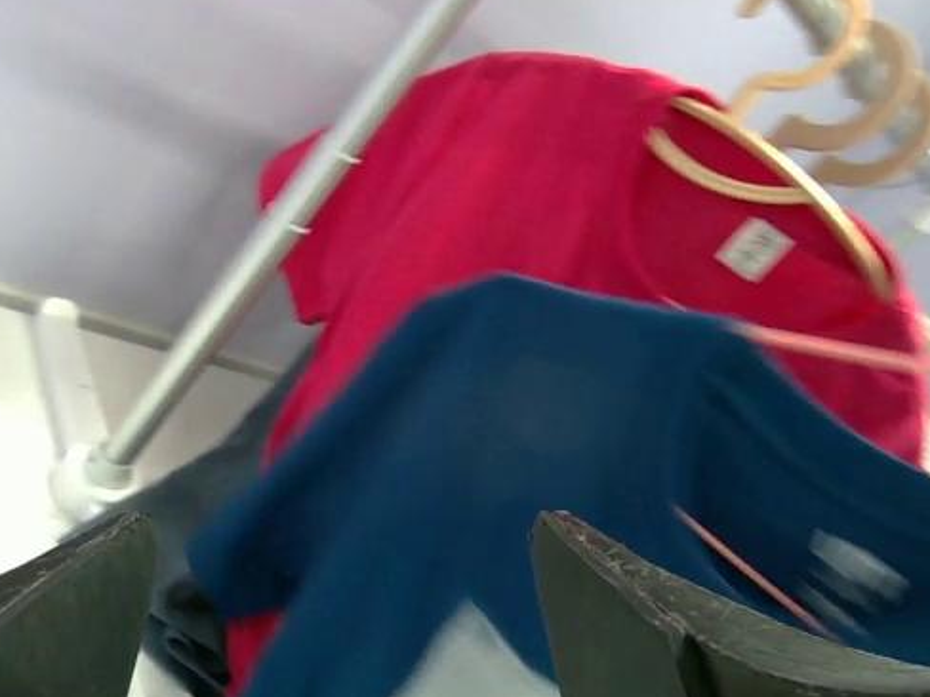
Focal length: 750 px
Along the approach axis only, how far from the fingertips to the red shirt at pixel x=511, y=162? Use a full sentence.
The forward distance from the fingertips along the approach axis to the red shirt is 35.8 centimeters.
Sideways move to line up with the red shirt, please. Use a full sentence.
Measured sideways from the fingers, the position of the red shirt is 9.7 centimeters to the right.
